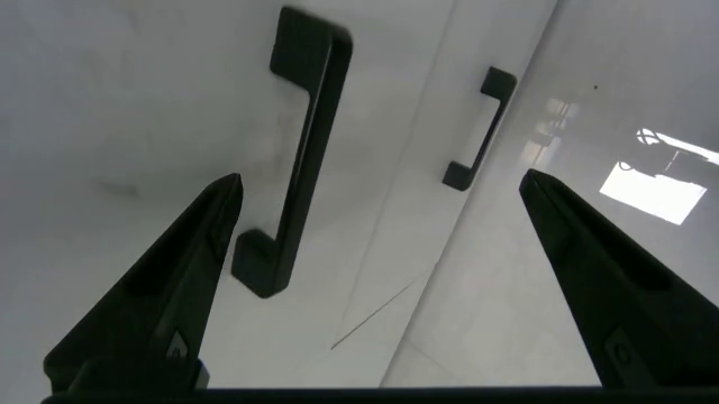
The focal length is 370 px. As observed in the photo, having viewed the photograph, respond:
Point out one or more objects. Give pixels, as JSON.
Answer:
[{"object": "black drawer handle", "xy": [303, 147]}]

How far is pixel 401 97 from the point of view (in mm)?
225

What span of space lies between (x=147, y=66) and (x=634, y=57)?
1.575 feet

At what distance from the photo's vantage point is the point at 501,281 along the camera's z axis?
0.53 m

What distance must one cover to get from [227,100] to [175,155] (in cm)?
2.3

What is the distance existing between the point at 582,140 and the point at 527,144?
0.06m

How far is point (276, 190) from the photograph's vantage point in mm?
153

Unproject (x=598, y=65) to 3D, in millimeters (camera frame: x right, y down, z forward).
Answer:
(267, -164, 419)

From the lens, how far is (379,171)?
0.24 meters

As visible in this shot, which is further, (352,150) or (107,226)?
(352,150)

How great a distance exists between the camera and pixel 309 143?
0.13m

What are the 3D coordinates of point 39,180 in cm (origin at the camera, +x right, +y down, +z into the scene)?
(-7.5, -0.7, 8.6)

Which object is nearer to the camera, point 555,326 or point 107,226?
point 107,226

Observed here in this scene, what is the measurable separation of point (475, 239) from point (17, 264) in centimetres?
51.2

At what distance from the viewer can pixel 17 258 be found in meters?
0.09

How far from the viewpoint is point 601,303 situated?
93mm

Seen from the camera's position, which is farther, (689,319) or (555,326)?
(555,326)

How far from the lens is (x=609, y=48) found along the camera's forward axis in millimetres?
411
